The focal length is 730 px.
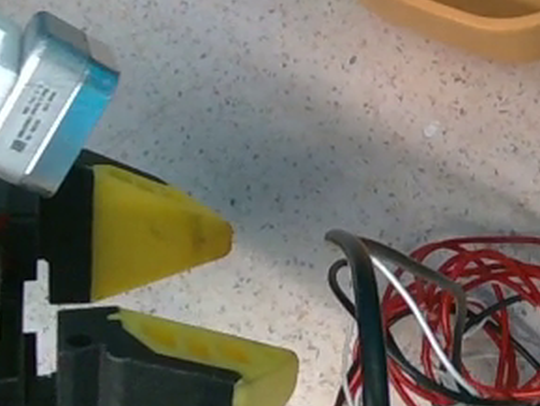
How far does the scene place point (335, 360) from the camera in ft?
1.22

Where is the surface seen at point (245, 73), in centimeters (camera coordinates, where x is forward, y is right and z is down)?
(43.8, -1.3, -7.6)

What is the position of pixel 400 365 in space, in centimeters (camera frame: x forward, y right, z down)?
(32.4, 5.9, 7.3)

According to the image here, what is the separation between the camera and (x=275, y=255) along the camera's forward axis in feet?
1.31

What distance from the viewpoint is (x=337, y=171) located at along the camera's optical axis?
40.0 centimetres

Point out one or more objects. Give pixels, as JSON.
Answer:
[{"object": "cables", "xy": [494, 341]}]

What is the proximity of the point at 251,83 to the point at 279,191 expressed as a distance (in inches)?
2.78

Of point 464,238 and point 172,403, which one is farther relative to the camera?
point 464,238

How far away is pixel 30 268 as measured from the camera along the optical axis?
0.813ft

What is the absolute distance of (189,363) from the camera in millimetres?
198

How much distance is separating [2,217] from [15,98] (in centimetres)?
5.0

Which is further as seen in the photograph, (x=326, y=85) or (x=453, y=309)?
(x=326, y=85)

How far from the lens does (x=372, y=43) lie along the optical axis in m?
0.41

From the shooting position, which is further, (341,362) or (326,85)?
(326,85)

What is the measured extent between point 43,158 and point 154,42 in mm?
272

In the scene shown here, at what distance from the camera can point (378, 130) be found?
1.304ft

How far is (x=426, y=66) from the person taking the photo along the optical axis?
15.63 inches

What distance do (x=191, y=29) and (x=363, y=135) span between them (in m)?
0.14
